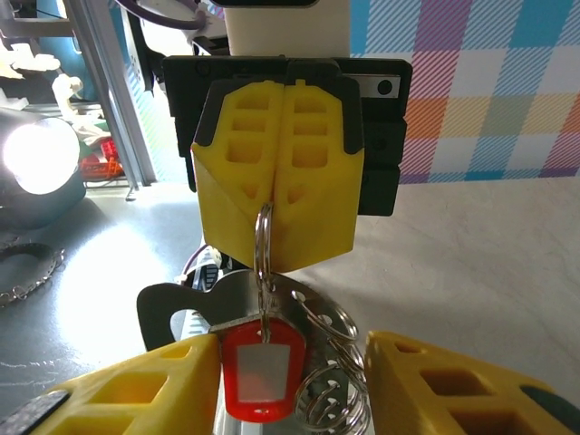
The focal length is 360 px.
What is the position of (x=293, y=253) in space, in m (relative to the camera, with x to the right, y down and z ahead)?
(0.002, 0.009, 0.092)

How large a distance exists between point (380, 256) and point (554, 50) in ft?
1.650

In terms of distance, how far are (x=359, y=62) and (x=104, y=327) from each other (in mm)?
496

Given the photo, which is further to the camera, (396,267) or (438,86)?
(438,86)

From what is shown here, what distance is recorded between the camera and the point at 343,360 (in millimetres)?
95

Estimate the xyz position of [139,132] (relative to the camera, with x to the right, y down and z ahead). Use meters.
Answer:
(-0.295, -0.173, 0.714)

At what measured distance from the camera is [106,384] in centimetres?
6.7

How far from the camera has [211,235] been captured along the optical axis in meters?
0.107

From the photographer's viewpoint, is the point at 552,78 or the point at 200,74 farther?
the point at 552,78

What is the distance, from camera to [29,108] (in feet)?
3.552

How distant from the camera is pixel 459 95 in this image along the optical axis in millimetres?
691

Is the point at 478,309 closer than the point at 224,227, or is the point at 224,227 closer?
the point at 224,227

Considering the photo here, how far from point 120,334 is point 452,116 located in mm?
713

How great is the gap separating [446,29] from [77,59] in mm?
860

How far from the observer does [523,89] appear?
2.262 ft

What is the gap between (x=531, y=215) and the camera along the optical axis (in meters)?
0.656

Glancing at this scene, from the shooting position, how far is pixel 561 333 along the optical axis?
463 millimetres
